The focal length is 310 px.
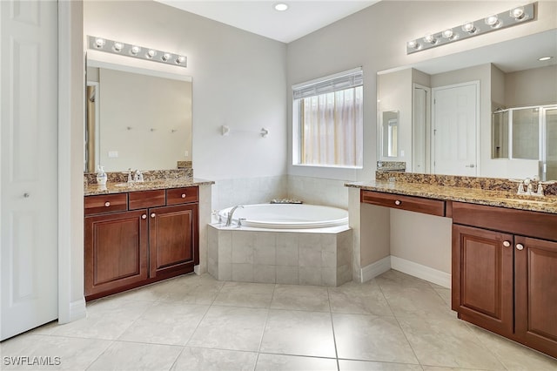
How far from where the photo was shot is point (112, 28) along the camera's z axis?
2953 millimetres

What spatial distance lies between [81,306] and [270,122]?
117 inches

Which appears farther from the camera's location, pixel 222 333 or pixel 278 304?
pixel 278 304

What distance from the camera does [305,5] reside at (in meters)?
3.25

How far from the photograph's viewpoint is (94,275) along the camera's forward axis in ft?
7.83

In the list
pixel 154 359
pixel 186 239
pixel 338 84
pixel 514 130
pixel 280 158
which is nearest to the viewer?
pixel 154 359

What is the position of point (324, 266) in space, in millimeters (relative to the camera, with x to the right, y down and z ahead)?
(406, 715, 2746)

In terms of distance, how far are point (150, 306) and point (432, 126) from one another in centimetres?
281

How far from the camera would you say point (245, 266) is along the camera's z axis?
9.35 feet

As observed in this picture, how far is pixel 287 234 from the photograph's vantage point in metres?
2.79

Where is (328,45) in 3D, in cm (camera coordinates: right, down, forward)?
(60, -169, 374)

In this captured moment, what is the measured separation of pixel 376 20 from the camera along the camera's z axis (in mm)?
3193

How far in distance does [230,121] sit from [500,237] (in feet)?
9.75

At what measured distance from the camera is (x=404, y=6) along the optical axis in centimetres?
293

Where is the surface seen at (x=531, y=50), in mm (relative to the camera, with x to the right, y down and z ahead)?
(1832, -974, 2242)

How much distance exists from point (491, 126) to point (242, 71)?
9.10ft

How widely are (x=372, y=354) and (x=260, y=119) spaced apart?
3.09m

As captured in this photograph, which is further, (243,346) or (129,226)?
(129,226)

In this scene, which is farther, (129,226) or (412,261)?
(412,261)

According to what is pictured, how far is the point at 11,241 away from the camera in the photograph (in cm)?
192

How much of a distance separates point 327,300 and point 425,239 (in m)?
1.18

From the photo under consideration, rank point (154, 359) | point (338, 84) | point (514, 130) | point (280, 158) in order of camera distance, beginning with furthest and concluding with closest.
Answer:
point (280, 158) > point (338, 84) > point (514, 130) > point (154, 359)

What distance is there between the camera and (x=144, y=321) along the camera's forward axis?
2.15 m
